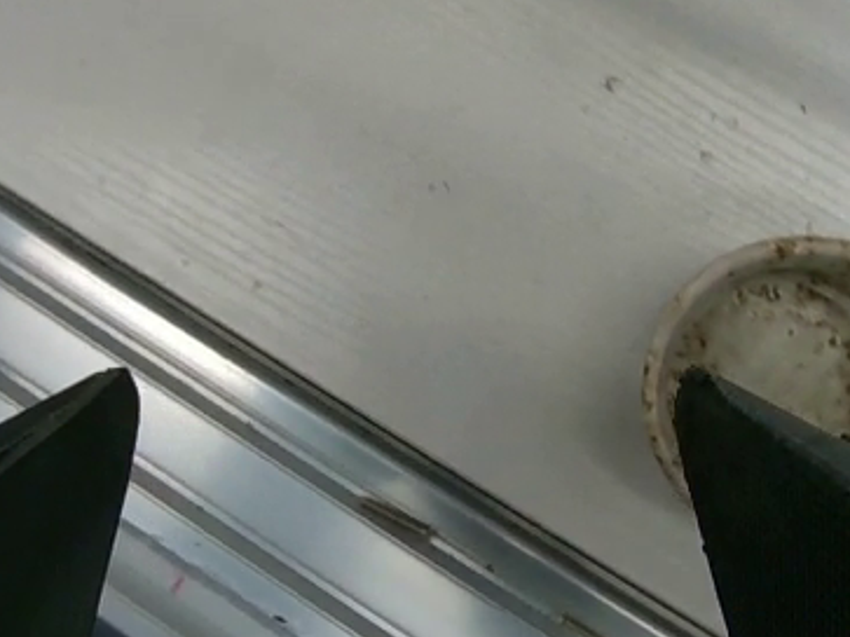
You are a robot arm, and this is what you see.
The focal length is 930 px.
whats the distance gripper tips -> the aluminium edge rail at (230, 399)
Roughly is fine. approximately 13 cm
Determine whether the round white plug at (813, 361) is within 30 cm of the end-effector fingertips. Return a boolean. true
